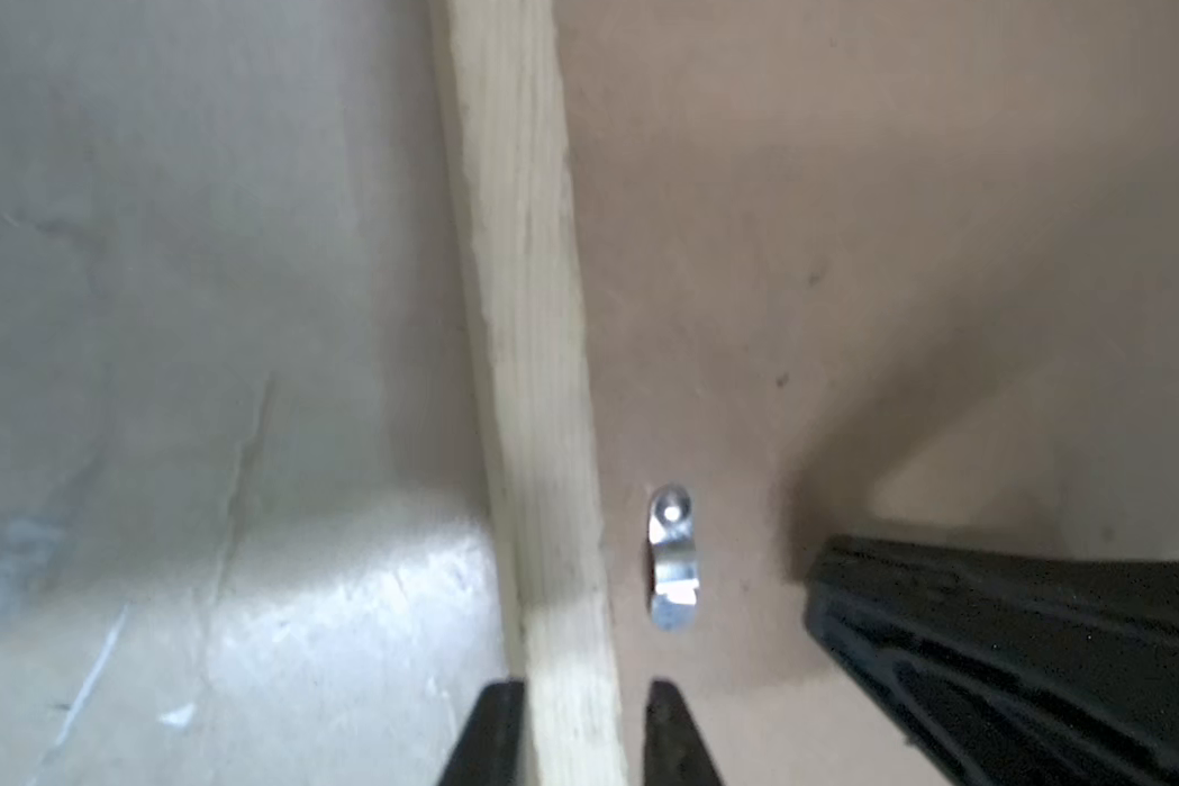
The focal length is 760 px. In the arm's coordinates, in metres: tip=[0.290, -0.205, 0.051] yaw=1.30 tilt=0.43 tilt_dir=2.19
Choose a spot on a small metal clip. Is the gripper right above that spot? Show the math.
Small metal clip: at (671, 525)
Spot straight below the gripper: (539, 648)
Offset right in the image ≈ 0.027 m
Offset up in the image ≈ 0.008 m
Image right, in the arm's axes = (cos(yaw), sin(yaw)) = (cos(1.30), sin(1.30)) = (0.267, 0.964)
Image up, in the arm's axes = (-sin(yaw), cos(yaw)) = (-0.964, 0.267)
Move = offset right × image right + offset up × image up = 0.027 × (0.267, 0.964) + 0.008 × (-0.964, 0.267) = (-0.001, 0.028) m
Goal = tip + move = (0.290, -0.205) + (-0.001, 0.028) = (0.289, -0.177) m
Length of the move = √((-0.001)² + 0.028²) = 0.028 m
Lined up (within 0.02 m)? 0.028 ≥ 0.02, so no
